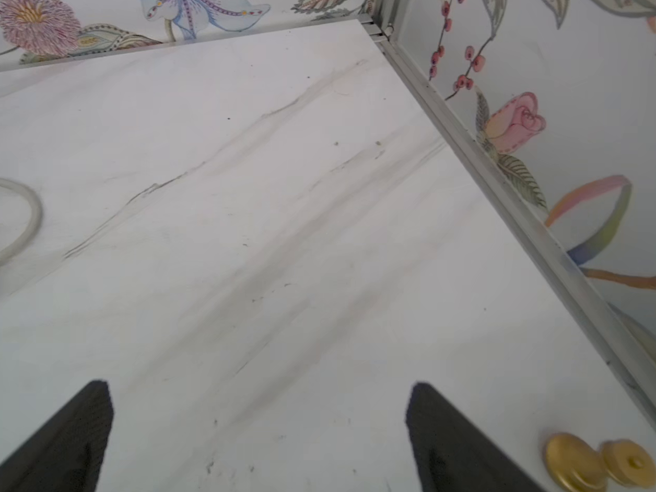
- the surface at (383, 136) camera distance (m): 0.37
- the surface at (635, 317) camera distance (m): 0.36
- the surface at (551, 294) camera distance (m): 0.31
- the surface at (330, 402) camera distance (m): 0.24
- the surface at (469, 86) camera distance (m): 0.45
